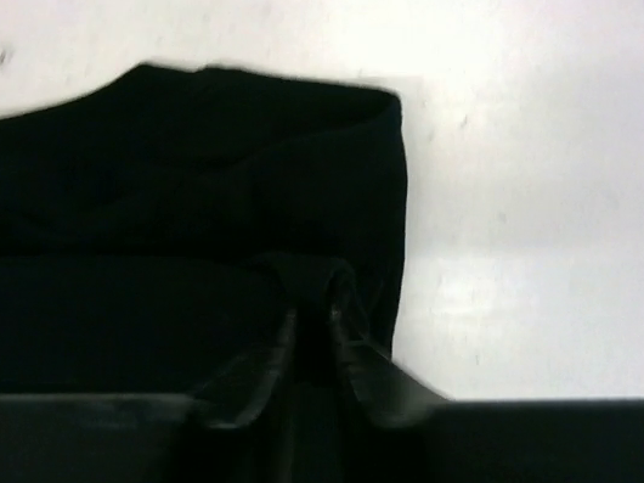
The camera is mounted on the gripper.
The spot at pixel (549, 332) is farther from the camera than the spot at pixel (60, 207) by three centimetres.
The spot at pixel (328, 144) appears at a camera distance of eighteen centimetres.
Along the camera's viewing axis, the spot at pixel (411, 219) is twenty-one centimetres out.
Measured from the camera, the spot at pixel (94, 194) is nineteen centimetres away.
